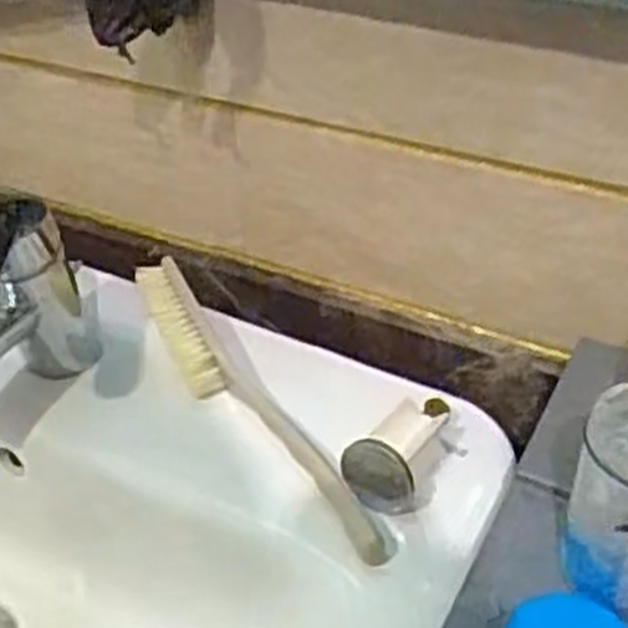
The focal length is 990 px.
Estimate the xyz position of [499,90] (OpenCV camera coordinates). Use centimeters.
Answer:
(9.2, -11.2, 50.1)

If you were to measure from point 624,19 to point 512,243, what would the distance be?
14.7 cm

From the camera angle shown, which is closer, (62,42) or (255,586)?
(255,586)

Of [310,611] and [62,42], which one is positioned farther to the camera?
[62,42]

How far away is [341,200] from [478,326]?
0.111m

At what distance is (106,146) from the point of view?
26.35 inches

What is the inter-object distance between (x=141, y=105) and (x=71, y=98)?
0.066 metres

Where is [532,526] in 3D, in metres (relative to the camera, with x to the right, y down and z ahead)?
(0.095, 0.092, 0.440)

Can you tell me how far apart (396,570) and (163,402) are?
16.9 cm

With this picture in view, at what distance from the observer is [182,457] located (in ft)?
1.774

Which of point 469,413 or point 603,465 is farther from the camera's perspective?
point 469,413

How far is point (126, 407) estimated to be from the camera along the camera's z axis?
564mm

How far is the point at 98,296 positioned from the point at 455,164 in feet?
0.808

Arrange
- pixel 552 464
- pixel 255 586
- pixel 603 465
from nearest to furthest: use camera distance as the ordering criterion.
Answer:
pixel 603 465, pixel 552 464, pixel 255 586

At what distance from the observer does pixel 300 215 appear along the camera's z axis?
0.624 metres

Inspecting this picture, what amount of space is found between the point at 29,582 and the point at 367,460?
10.08 inches

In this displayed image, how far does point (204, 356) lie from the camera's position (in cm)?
55.3

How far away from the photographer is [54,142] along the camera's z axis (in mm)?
695

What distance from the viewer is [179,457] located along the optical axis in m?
0.540

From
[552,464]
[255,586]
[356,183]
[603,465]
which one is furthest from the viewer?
[356,183]

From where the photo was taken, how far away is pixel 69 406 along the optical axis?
1.866 ft

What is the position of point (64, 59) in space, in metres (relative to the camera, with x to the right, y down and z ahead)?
(-0.161, -0.165, 0.632)

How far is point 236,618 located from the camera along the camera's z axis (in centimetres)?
52.4
